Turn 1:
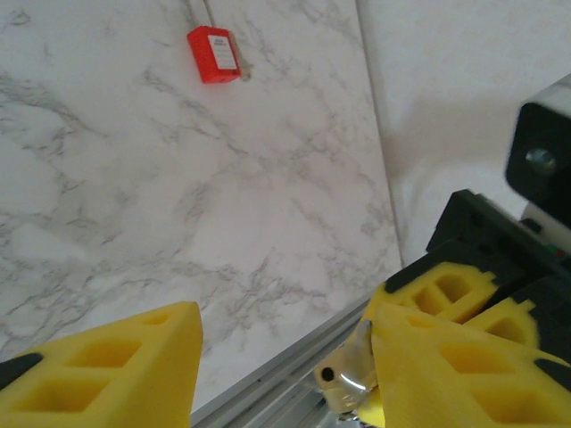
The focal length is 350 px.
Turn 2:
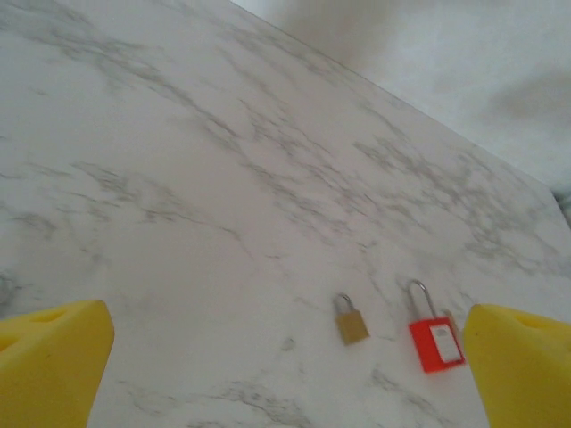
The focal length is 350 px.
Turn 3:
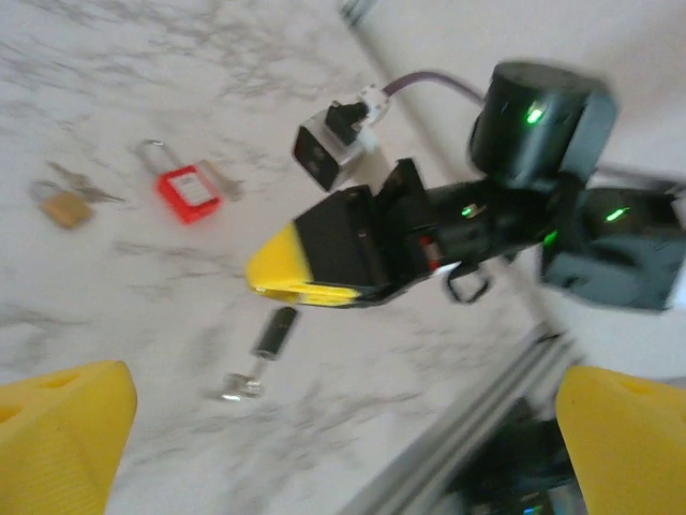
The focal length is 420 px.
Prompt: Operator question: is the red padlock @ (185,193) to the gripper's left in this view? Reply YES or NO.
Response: YES

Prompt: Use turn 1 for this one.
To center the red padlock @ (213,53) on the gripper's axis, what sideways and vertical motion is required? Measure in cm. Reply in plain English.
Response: Along its own axes, the gripper should go toward the red padlock @ (213,53) by 7.0 cm left and 4.4 cm up.

